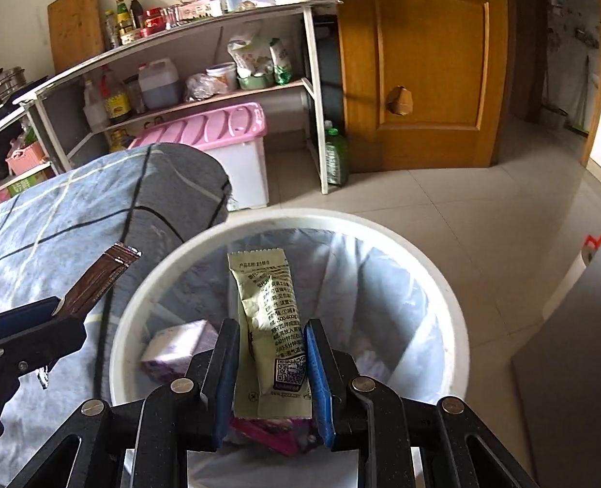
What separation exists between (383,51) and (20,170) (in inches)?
59.68

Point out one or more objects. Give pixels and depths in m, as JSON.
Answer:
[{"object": "purple packet", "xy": [179, 346], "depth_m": 0.179}, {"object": "pale green sachet", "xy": [266, 312], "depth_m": 0.118}]

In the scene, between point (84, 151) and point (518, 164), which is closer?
point (84, 151)

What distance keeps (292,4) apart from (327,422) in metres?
0.942

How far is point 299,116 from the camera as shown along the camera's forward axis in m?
1.316

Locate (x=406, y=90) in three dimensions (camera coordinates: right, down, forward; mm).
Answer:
(430, -600, 1009)

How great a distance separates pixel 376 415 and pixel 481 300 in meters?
0.865

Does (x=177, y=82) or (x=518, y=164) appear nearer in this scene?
(x=177, y=82)

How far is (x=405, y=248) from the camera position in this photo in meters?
0.221

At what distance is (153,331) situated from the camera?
0.205 meters

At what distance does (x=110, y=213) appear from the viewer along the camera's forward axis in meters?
0.299

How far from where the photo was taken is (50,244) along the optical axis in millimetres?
272

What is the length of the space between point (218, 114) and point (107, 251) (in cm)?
108.4

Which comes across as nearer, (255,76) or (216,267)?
(216,267)

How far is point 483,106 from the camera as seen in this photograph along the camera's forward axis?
1.033 meters

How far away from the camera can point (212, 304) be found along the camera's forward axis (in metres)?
0.272

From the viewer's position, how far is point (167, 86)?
3.326 ft

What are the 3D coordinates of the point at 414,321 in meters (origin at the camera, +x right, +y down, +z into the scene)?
(0.092, 0.060, 0.219)
